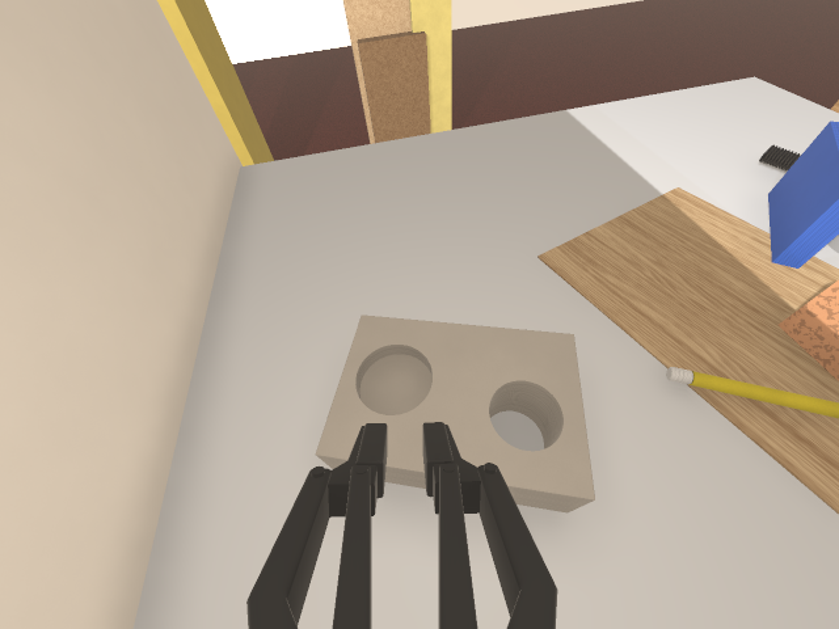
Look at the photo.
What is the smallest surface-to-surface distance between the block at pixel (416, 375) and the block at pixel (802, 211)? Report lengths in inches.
9.6
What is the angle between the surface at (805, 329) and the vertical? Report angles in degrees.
0
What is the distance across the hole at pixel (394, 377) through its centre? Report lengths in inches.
2.0
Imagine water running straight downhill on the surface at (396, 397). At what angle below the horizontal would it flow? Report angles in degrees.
0
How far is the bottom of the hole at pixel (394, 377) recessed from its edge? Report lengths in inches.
0.5
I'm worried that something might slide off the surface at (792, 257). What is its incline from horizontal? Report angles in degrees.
90
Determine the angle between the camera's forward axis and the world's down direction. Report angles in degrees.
37
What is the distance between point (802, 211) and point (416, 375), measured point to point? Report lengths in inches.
14.8
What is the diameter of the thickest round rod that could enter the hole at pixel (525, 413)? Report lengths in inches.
1.7
